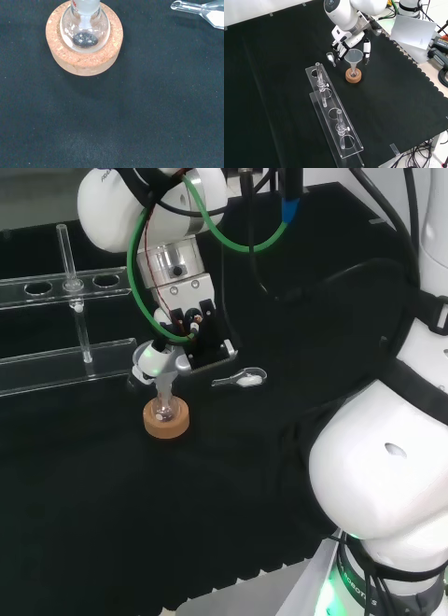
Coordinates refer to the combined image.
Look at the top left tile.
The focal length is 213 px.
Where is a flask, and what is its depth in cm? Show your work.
Pixel: (85, 34)
Edge pixels: (59, 26), (110, 26)
Apparent size = 110 - 59 = 51 px
Real size ≈ 5.0 cm
Depth = focal length · real size / apparent size = 213 · 5.0 / 51 = 20.9 cm
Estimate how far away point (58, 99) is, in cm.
22.1
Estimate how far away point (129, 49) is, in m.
0.248
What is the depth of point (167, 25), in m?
0.264
